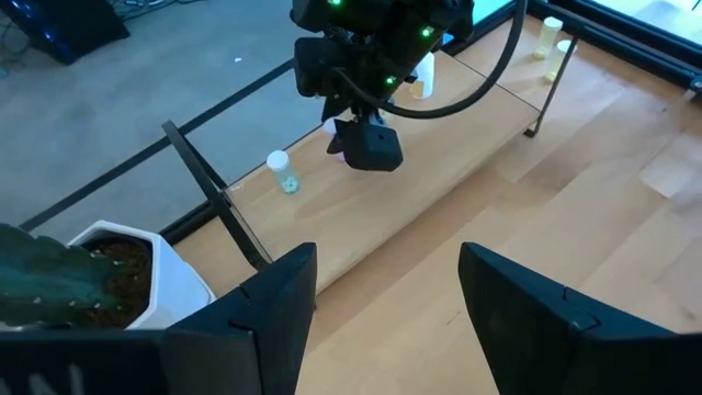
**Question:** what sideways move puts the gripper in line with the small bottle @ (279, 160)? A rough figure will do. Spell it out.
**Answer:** Left by ten centimetres

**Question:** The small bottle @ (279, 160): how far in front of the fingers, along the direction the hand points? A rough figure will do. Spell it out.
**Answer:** Thirty-two centimetres

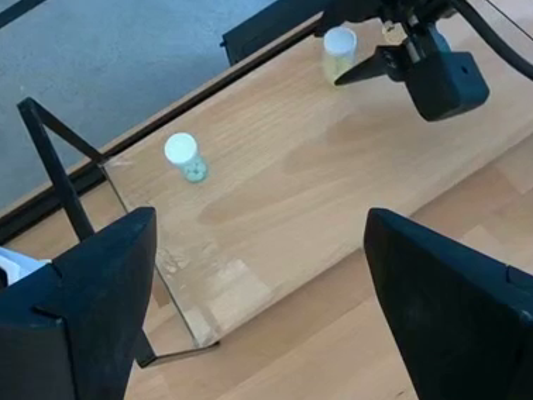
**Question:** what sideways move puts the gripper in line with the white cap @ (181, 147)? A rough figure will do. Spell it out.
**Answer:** Left by four centimetres

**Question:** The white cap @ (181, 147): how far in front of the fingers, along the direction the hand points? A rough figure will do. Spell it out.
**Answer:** Twenty-six centimetres

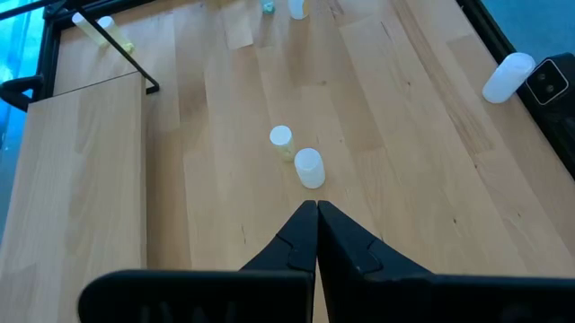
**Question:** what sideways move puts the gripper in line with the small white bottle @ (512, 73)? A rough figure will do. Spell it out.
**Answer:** Right by twenty-five centimetres

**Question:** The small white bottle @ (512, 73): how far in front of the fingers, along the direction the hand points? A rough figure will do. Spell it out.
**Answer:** Twenty-six centimetres

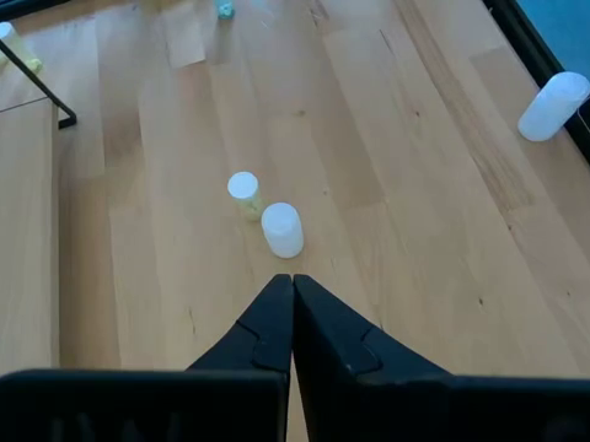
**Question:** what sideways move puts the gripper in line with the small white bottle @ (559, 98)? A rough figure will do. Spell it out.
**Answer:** Right by twenty-five centimetres

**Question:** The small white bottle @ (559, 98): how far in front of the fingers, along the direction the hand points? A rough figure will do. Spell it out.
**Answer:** Twenty-six centimetres

